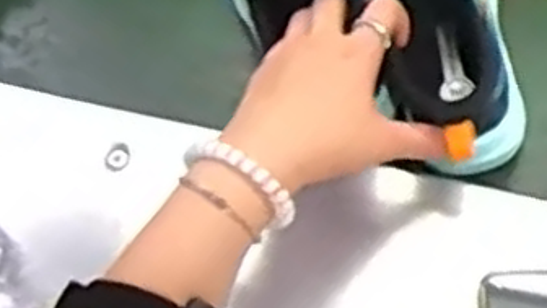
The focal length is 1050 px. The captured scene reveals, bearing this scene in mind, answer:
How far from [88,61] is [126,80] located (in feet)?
0.09

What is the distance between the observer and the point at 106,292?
19.58 inches

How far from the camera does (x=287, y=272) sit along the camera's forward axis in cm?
63.7

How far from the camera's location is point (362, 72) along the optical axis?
0.55 m

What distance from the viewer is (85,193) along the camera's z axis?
63.5cm

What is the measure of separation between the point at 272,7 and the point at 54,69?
192 millimetres

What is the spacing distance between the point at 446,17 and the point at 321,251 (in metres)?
0.16

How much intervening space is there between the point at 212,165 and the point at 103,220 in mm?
147

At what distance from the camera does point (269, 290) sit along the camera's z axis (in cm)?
63.0

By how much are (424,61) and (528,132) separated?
0.08 meters

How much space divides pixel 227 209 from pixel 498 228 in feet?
0.66

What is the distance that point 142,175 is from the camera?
0.64 m

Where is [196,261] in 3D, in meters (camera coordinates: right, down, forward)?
(-0.036, 0.051, 0.502)

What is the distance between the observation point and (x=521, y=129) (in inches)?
24.33

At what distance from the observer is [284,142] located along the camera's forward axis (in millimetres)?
516

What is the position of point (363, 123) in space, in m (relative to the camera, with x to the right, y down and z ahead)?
(0.046, -0.016, 0.535)

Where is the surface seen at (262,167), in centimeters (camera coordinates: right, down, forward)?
(-0.5, 0.6, 51.1)

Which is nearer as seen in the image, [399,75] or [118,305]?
[118,305]

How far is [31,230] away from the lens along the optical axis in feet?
2.07
